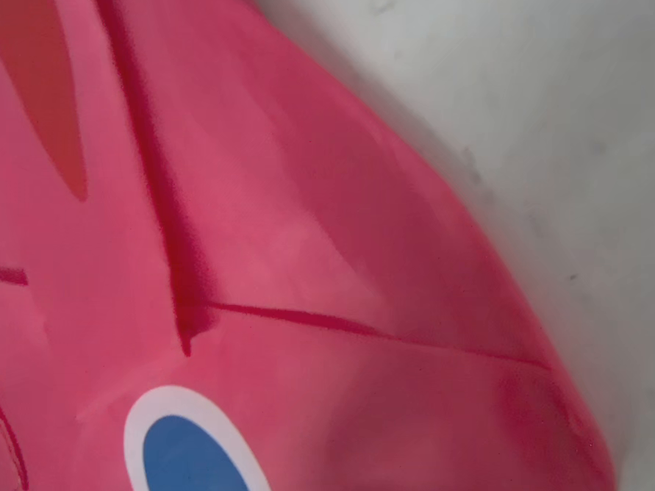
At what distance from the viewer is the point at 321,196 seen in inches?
3.64

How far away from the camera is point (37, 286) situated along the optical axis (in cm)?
14.2

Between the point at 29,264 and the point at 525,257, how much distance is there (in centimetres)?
13.1

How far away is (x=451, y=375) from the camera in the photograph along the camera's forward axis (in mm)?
87

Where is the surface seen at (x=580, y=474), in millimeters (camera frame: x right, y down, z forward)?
(45, 38, 82)

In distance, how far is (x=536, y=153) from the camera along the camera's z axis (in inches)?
3.12

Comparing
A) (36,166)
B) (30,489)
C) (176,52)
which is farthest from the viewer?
(30,489)

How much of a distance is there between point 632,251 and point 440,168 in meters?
0.03

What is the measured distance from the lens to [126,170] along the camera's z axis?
0.11m

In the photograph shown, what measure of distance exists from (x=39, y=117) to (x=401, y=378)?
102 mm

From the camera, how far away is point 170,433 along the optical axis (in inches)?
4.96

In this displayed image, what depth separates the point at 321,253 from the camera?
0.309 feet

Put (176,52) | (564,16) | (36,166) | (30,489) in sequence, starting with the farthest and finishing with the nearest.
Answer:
(30,489)
(36,166)
(176,52)
(564,16)

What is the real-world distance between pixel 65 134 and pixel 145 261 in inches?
1.34

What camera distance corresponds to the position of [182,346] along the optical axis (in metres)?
0.12

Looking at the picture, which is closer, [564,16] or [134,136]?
[564,16]

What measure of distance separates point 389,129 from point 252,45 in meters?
0.03

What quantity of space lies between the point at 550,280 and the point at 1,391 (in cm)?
17.9

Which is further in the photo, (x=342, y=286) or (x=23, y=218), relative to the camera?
(x=23, y=218)

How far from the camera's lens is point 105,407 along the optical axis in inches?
5.45

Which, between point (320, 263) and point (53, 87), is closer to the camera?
point (320, 263)

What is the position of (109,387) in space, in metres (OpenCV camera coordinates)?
(-0.060, 0.037, 0.135)

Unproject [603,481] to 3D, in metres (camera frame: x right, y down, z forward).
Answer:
(0.048, 0.038, 0.080)
